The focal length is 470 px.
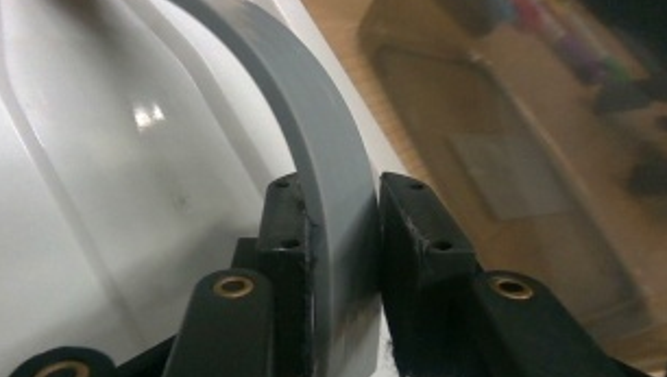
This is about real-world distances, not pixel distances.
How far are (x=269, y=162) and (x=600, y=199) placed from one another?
0.460 feet

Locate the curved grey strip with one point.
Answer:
[319, 171]

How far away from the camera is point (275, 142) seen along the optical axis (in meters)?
0.172

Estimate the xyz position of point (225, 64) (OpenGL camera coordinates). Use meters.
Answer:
(-0.041, 0.046, -0.176)

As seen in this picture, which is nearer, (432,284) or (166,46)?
(432,284)

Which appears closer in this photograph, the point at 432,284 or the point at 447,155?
the point at 432,284

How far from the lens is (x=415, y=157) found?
224mm

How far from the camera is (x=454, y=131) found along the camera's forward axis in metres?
0.239

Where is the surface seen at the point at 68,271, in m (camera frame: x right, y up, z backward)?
(-0.061, -0.019, -0.104)

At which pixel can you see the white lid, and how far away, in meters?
(57, 208), 0.112 meters

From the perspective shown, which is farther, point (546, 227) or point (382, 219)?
point (546, 227)

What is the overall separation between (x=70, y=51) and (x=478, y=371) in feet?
0.468

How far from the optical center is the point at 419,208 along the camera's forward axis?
9.2cm

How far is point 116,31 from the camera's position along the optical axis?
0.522 feet

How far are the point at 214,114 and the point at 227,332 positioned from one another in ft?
0.385

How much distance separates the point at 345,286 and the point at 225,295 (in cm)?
2.5

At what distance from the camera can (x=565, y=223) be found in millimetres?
214

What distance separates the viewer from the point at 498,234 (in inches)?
8.82

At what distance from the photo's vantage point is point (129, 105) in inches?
5.75
